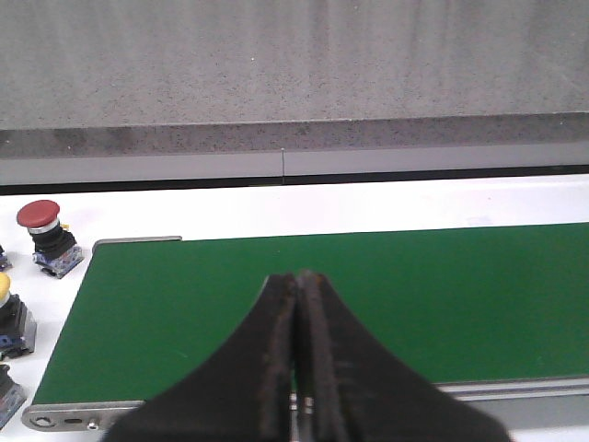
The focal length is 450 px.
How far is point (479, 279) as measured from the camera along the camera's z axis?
1.210ft

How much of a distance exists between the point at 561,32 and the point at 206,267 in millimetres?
703

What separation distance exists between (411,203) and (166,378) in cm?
35.6

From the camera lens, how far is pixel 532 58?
65.6 centimetres

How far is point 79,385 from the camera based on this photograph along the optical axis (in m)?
0.30

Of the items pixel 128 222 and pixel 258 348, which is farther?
pixel 128 222

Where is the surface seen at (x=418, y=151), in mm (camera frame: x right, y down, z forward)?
(155, -62, 569)

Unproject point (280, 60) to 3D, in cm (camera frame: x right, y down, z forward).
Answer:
(-2.2, -20.7, 66.6)

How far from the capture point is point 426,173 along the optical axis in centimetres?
59.5

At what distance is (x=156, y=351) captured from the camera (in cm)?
32.4

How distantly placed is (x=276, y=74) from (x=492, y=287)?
1.325 ft

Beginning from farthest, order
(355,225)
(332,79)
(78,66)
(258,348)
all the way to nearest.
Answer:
(78,66), (332,79), (355,225), (258,348)

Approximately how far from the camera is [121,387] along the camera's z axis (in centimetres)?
30.3

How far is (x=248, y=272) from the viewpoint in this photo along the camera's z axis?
1.250 feet

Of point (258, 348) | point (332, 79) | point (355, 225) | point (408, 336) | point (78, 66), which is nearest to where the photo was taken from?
point (258, 348)

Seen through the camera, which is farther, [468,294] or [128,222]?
[128,222]

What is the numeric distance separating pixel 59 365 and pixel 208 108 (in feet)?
1.09

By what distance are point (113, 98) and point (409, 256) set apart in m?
0.42

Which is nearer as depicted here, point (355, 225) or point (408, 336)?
point (408, 336)

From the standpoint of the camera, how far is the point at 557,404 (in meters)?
0.35

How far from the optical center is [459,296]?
0.35 m

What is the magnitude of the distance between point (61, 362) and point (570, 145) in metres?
0.60

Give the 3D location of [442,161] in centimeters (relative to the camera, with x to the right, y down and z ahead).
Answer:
(18.9, -5.0, 58.2)
